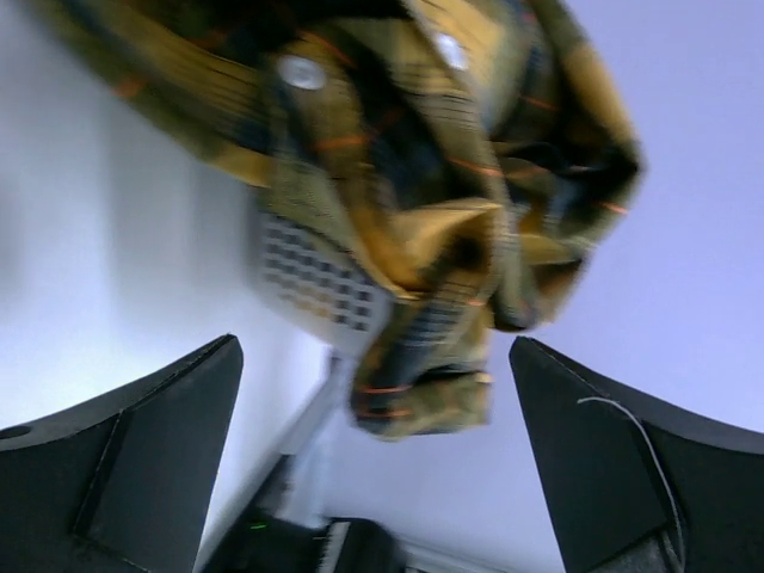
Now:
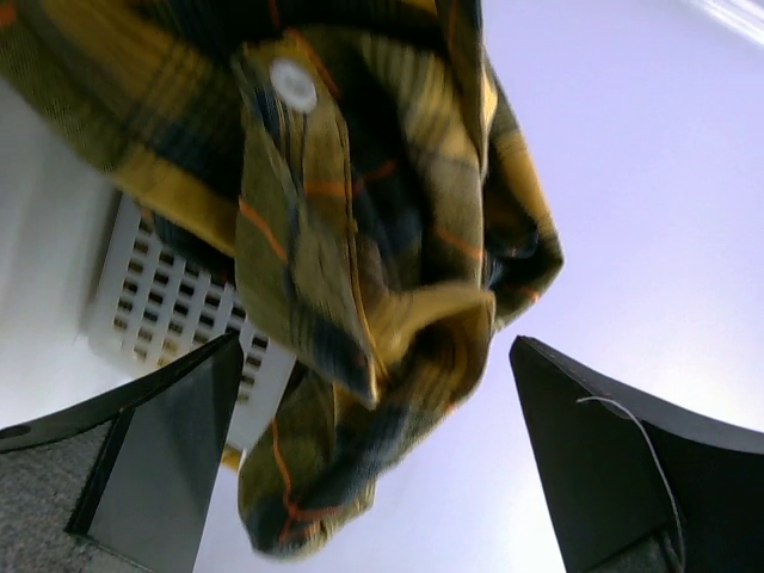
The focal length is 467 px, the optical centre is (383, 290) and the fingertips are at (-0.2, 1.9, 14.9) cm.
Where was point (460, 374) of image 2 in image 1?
[481, 275]
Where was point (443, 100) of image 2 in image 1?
[420, 51]
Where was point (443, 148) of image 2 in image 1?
[429, 90]
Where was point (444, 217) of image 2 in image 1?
[448, 145]
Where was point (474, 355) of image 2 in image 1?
[489, 257]
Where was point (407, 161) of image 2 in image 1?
[407, 107]
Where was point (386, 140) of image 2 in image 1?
[387, 94]
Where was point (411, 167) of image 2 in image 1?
[411, 111]
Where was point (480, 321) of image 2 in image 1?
[488, 229]
